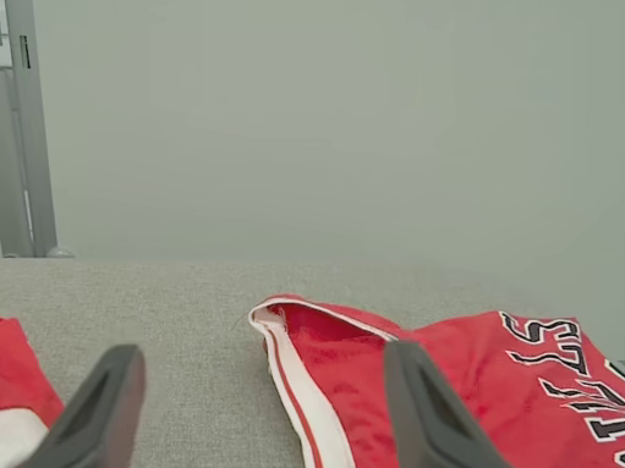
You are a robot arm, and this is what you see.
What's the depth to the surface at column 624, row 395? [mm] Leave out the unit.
347
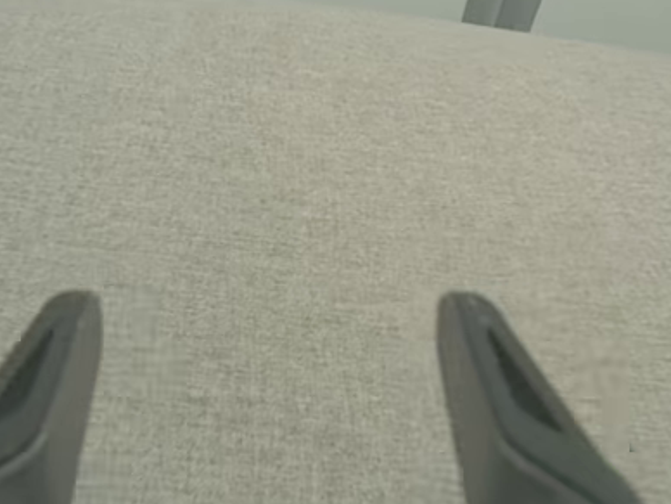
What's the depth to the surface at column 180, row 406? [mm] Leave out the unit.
201
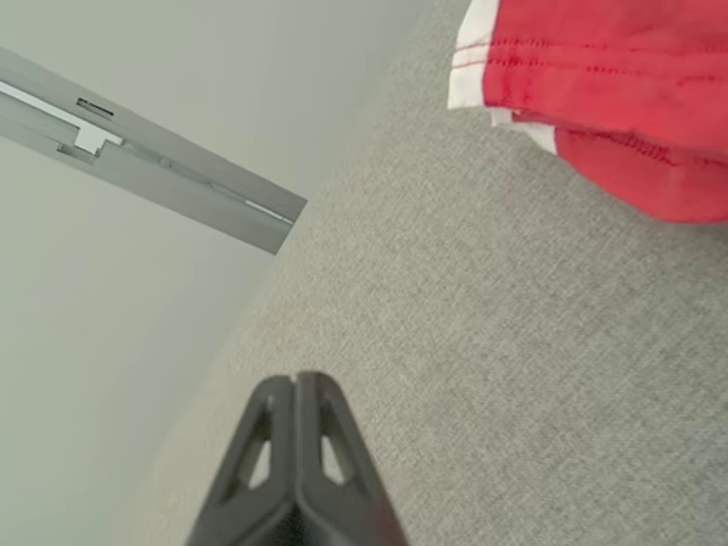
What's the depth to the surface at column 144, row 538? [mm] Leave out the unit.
416
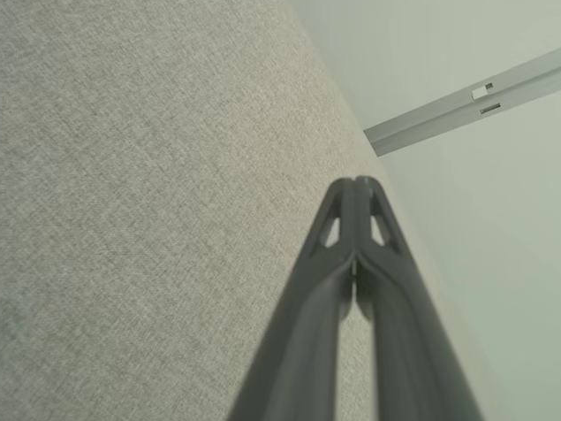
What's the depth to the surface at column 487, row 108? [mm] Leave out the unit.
695
